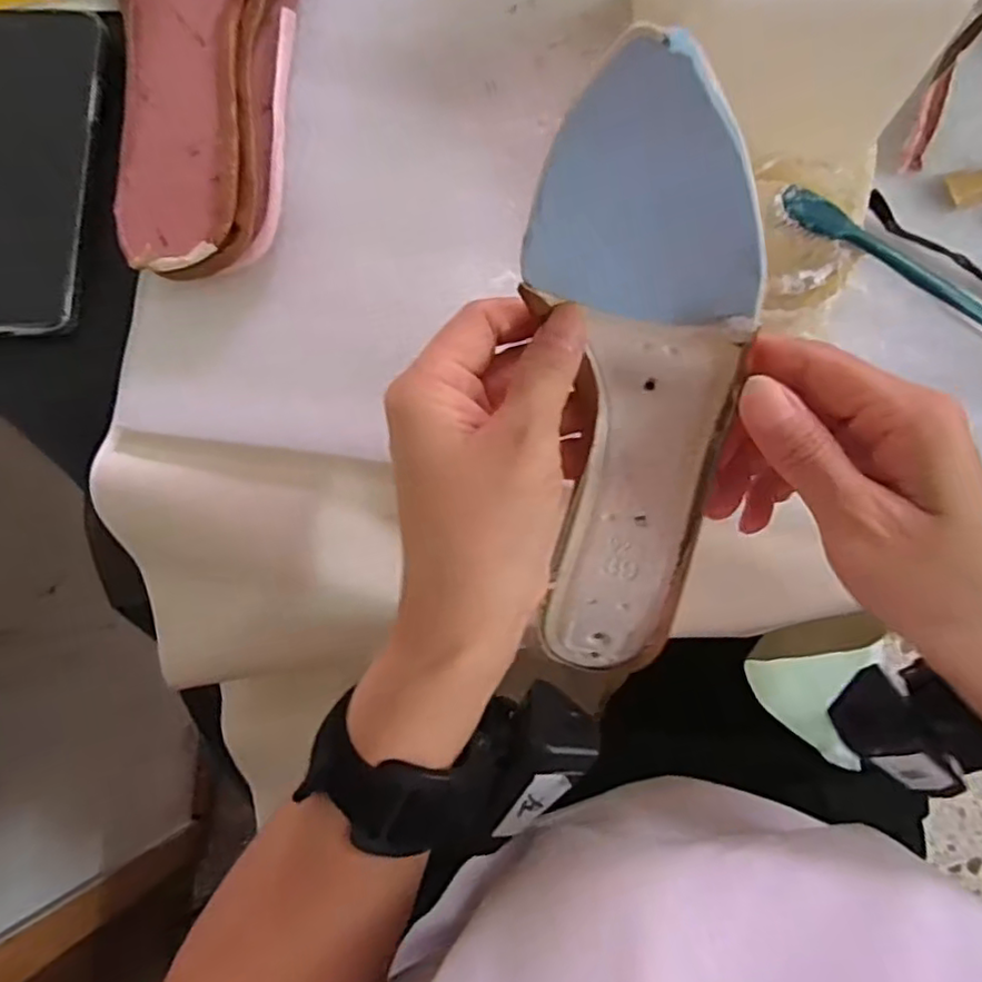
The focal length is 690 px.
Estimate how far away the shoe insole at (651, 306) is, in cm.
23.4
